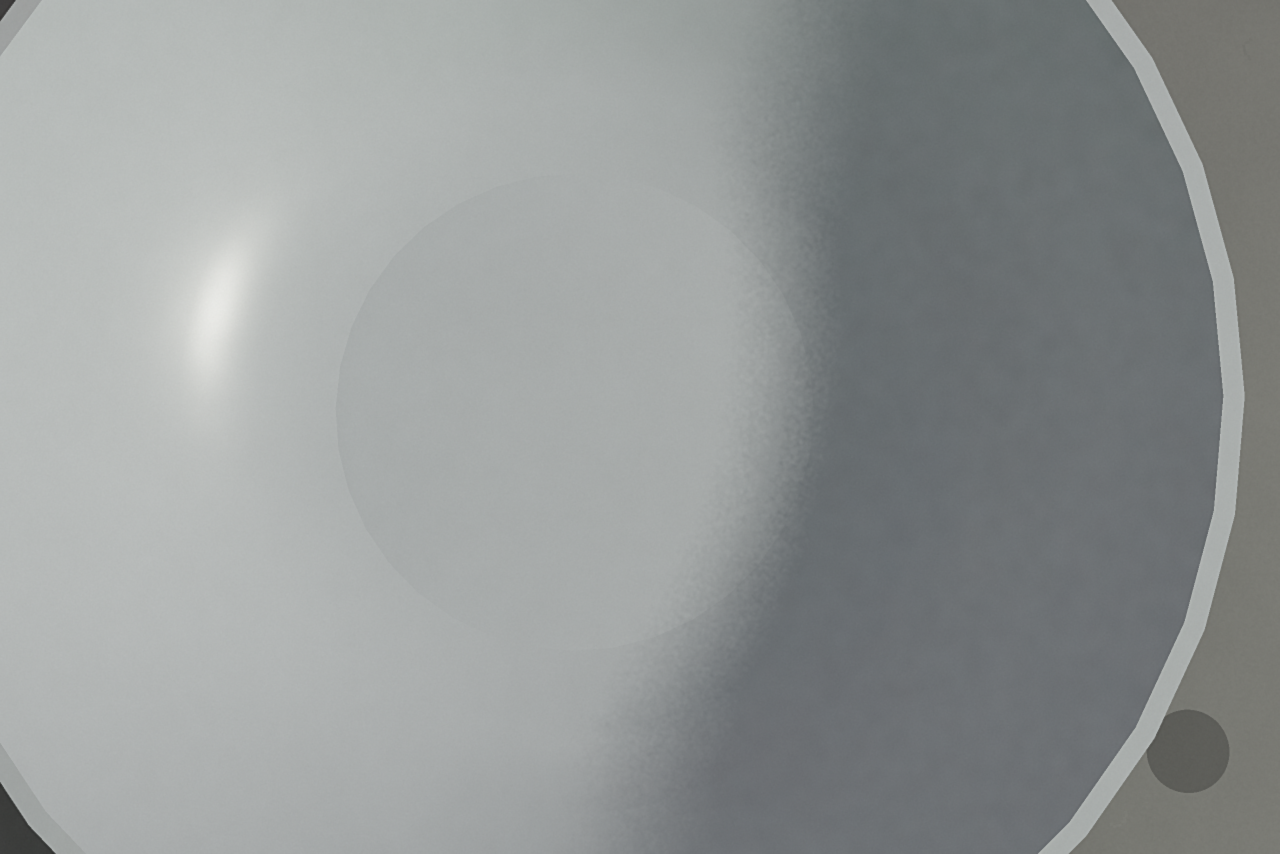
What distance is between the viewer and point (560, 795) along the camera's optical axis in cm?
31.8

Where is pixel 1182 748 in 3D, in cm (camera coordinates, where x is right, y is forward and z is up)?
(9.1, 33.1, -5.4)

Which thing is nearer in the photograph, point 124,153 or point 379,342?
point 124,153

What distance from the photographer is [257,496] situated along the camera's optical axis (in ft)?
1.069

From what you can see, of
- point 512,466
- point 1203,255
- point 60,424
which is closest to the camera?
point 1203,255

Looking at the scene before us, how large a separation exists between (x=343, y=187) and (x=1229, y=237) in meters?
0.150

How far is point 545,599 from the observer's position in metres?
0.328

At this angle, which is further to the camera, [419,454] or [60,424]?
[419,454]

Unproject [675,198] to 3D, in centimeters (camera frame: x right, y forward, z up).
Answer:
(0.6, 33.2, 3.8)

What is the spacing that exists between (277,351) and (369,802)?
76 millimetres

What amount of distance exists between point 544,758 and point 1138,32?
0.519 ft

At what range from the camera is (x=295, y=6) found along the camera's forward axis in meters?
0.312

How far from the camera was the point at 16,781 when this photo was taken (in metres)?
0.276

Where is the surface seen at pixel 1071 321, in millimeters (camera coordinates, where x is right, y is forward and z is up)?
(67, 307, 16)

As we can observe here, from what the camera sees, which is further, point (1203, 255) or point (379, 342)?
point (379, 342)

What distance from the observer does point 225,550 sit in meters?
0.321

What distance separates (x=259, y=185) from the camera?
1.059 ft

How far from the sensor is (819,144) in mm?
326

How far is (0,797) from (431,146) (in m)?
0.130

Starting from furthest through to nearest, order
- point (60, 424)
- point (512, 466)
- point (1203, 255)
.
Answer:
point (512, 466), point (60, 424), point (1203, 255)

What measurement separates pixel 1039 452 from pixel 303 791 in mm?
127

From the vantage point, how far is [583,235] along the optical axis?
1.087ft
